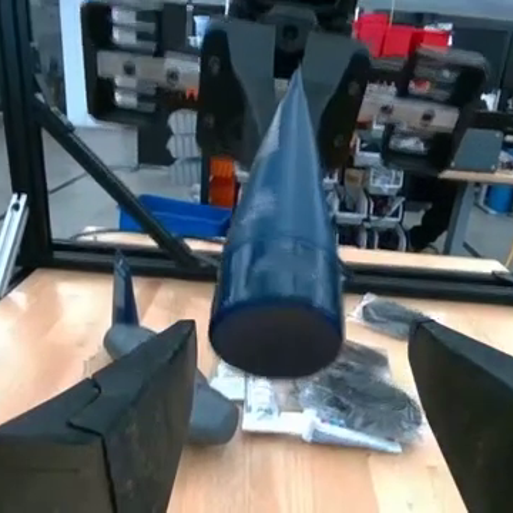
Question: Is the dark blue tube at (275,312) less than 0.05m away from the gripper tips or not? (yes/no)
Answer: yes

